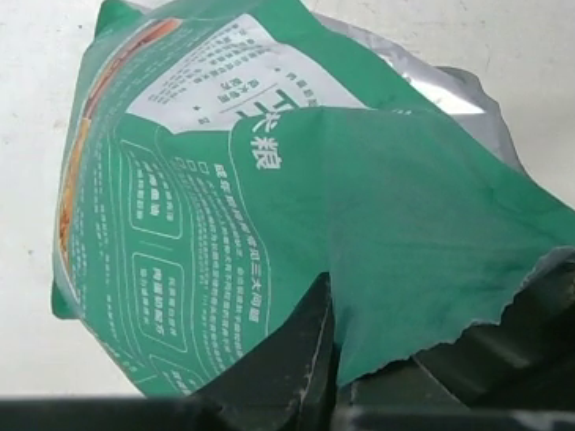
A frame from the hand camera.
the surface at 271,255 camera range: 153 mm
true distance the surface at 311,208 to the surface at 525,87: 345 mm
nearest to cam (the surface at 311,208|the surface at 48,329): the surface at 311,208
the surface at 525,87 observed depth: 434 mm
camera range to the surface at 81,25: 465 mm
